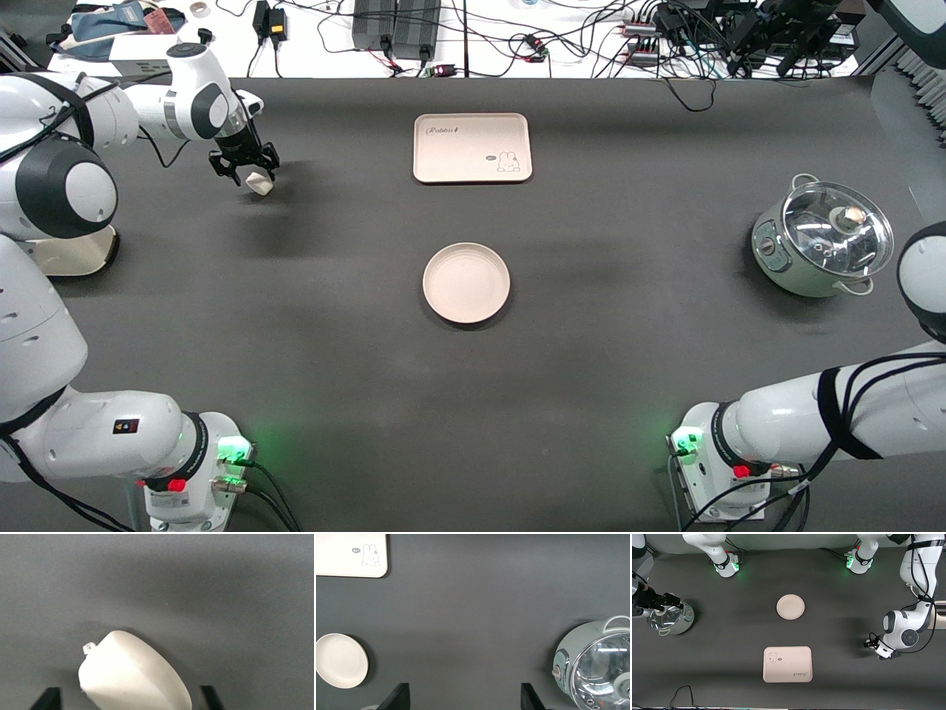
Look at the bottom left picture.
<question>Where is the bun @ <132, 697> left-right relative to the gripper fingers, and how far? Tell me briefly.</question>
<answer>Should be 0.2 centimeters right.</answer>
<question>distance camera the bun @ <132, 697>
Tell me briefly.</question>
<answer>Maybe 14.5 centimeters.</answer>
